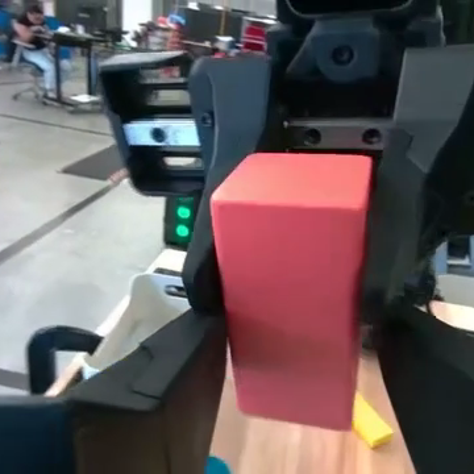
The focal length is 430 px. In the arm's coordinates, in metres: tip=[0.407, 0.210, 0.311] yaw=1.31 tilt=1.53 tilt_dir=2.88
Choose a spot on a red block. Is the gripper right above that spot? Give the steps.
Red block: at (287, 282)
Where the gripper would land: (309, 315)
Error right in the picture ≈ -0.009 m
Error up in the picture ≈ -0.015 m, ignoring height (the point only appears above the landing spot because of the viewpoint)
Picture right, in the arm's axes = (cos(yaw), sin(yaw)) = (cos(1.31), sin(1.31)) = (0.258, 0.966)
Picture up, in the arm's axes = (-sin(yaw), cos(yaw)) = (-0.966, 0.258)
Move = error right * picture right + error up * picture up = -0.009 * (0.258, 0.966) + (-0.015) * (-0.966, 0.258) = (0.012, -0.013) m
Goal = tip + move = (0.407, 0.210) + (0.012, -0.013) = (0.419, 0.197) m
Distance to move = sqrt(0.012^2 + (-0.013)^2) = 0.018 m
Lined up (within 0.02 m)? 0.018 < 0.02, so yes
